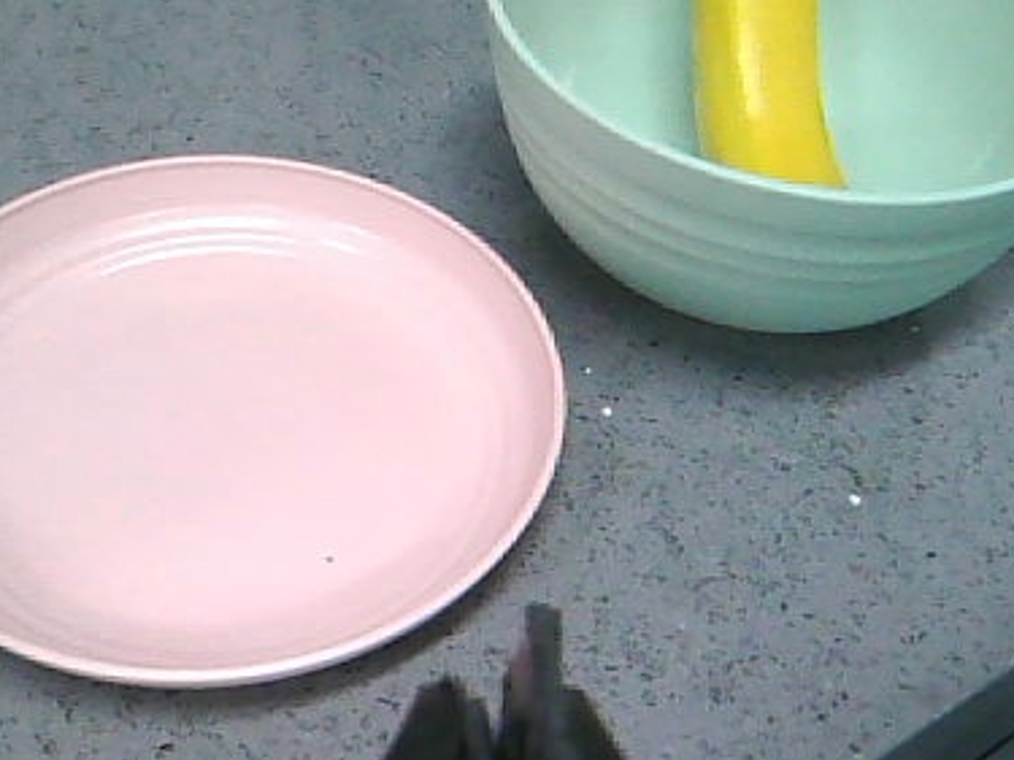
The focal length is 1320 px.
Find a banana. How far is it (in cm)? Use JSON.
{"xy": [755, 1], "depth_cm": 43.2}
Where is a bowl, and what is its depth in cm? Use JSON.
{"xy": [977, 41], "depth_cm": 45.3}
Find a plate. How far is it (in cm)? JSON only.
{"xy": [201, 420], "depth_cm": 39.3}
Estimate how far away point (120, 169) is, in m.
0.424
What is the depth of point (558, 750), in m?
0.103
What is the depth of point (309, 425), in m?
0.395
